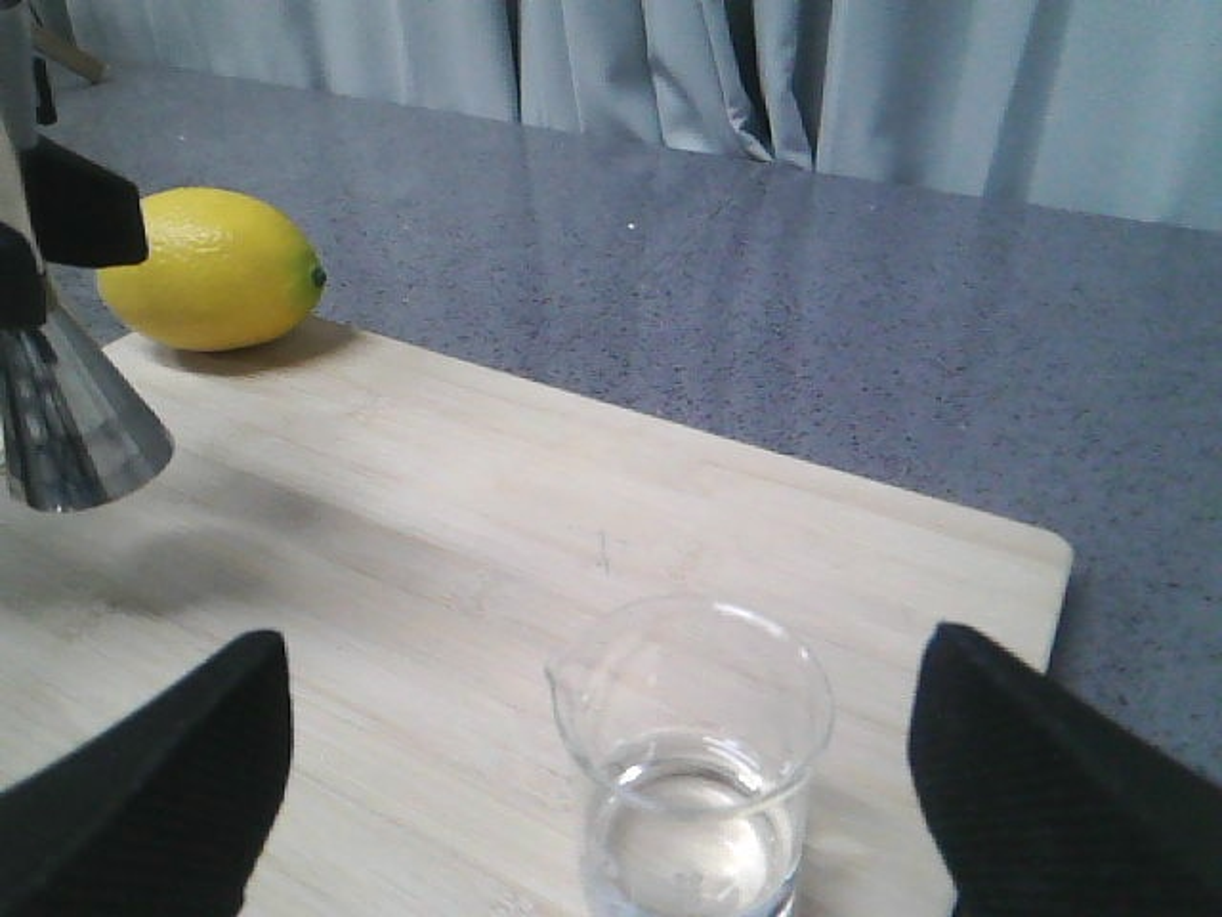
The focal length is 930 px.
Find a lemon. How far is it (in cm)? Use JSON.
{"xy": [231, 276], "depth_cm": 35.1}
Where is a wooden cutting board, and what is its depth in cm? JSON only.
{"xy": [426, 514], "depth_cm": 30.4}
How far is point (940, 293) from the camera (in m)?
0.469
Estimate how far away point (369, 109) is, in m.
0.740
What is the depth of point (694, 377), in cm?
40.6
